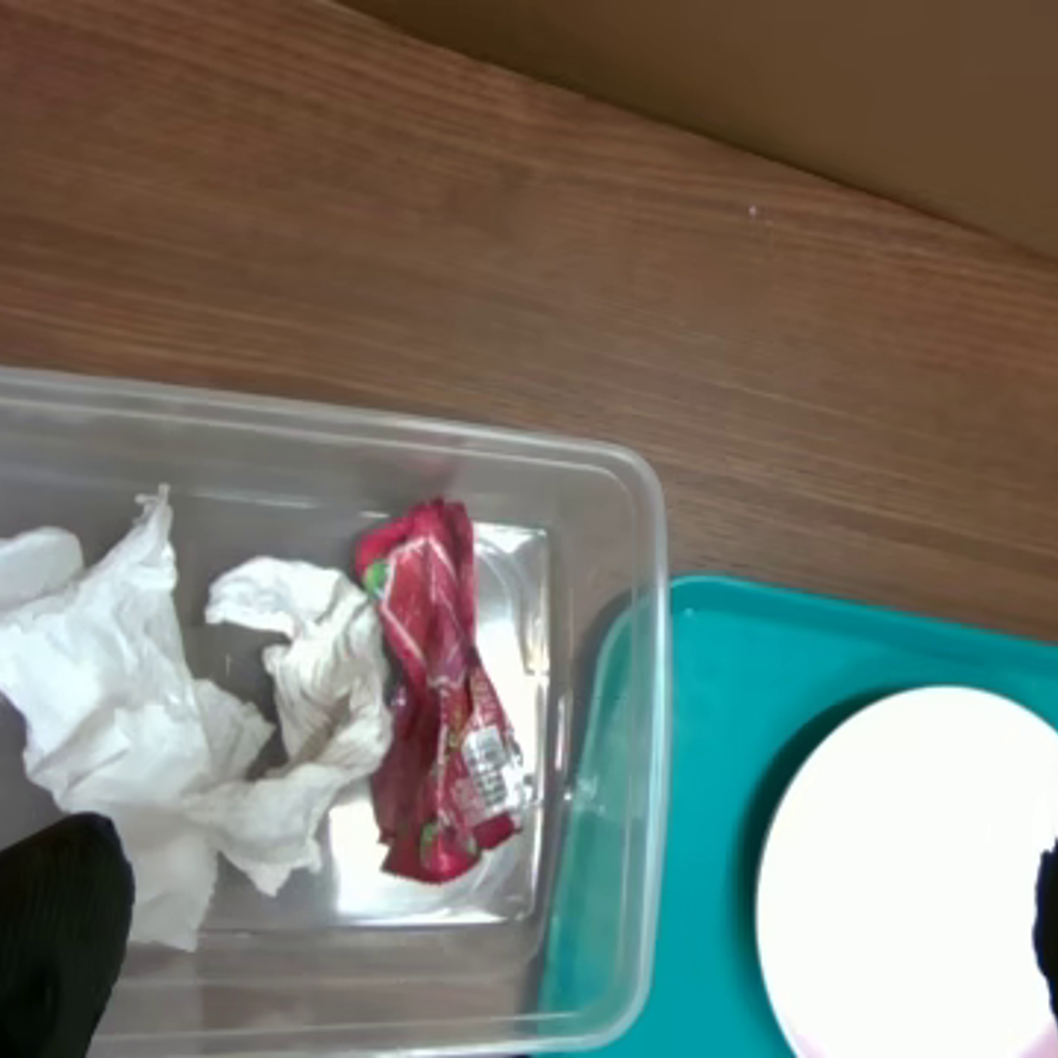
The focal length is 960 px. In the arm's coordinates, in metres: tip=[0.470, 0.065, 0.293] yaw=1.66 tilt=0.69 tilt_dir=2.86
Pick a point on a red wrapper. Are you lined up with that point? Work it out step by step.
Red wrapper: pixel (445, 789)
Where the gripper would land if it went straight down: (381, 747)
Offset right in the image ~ 0.024 m
Offset up in the image ~ -0.014 m
Image right, in the arm's axes = (cos(yaw), sin(yaw)) = (cos(1.66), sin(1.66)) = (-0.089, 0.996)
Image up, in the arm's axes = (-sin(yaw), cos(yaw)) = (-0.996, -0.089)
Move = offset right * image right + offset up * image up = 0.024 * (-0.089, 0.996) + (-0.014) * (-0.996, -0.089) = (0.012, 0.025) m
New position = tip + move = (0.470, 0.065) + (0.012, 0.025) = (0.482, 0.090) m
Length of the move = sqrt(0.012**2 + 0.025**2) = 0.028 m
Lined up (within 0.02 m)? 0.028 >= 0.02, so no
